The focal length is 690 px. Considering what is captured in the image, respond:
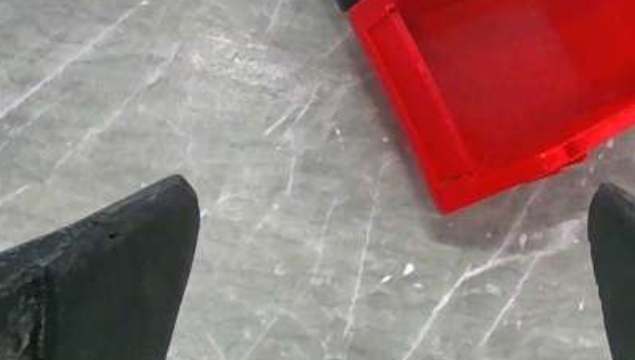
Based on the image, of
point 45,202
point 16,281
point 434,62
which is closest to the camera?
point 16,281

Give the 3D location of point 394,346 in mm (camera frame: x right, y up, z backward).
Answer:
(41, -86, -364)

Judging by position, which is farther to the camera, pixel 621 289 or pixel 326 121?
pixel 326 121

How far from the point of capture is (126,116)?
37.3 cm

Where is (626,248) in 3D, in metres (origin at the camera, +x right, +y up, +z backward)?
(0.054, -0.012, -0.116)

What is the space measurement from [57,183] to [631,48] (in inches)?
13.14

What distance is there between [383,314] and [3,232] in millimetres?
191

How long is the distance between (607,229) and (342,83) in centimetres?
26.8

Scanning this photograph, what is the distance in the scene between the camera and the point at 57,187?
365mm

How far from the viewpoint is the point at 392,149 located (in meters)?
0.381

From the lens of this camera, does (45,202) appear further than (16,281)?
Yes

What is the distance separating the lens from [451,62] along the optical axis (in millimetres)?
390

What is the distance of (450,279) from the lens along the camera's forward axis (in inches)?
14.63

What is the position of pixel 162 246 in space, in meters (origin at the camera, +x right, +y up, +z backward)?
(-0.028, -0.012, -0.136)

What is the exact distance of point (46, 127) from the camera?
0.369 meters

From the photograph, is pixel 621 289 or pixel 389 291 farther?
pixel 389 291

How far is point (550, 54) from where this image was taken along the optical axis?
396 millimetres

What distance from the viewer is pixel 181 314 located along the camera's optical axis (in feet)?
1.181

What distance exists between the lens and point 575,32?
39.9cm

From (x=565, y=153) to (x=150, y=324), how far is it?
231 millimetres

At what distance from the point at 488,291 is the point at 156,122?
19.9 cm

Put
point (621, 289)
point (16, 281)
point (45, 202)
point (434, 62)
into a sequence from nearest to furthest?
1. point (16, 281)
2. point (621, 289)
3. point (45, 202)
4. point (434, 62)

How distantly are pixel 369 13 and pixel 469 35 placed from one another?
0.255ft
